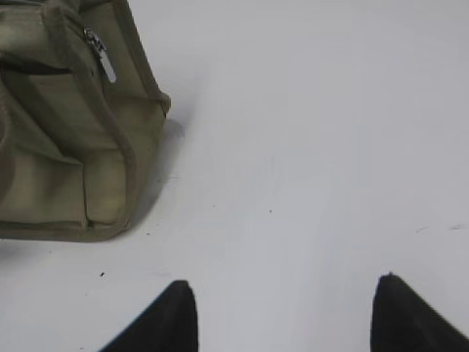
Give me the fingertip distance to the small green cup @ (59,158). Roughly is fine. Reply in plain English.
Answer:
This image doesn't seem to have a small green cup in it.
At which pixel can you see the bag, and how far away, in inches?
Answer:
(63,147), 15 inches
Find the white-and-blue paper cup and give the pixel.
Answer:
This photo doesn't show any white-and-blue paper cup.
